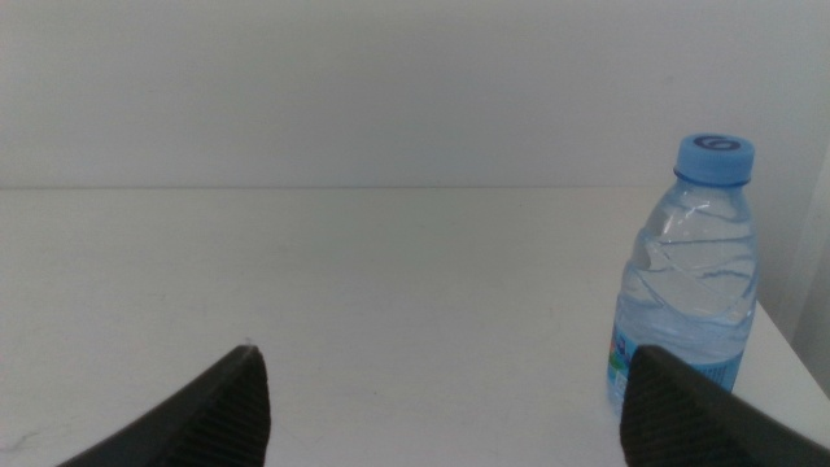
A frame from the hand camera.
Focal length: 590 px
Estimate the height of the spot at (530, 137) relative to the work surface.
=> 0.050 m
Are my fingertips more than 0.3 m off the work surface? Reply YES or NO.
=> NO
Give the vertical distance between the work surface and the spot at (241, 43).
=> 0.140 m
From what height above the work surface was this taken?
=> 0.256 m
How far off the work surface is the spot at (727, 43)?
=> 0.148 m
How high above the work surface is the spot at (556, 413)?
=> 0.000 m
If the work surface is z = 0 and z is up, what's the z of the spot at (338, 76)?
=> 0.110 m
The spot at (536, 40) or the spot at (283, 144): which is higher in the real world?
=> the spot at (536, 40)
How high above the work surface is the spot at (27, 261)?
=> 0.000 m
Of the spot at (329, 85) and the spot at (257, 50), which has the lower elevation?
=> the spot at (329, 85)
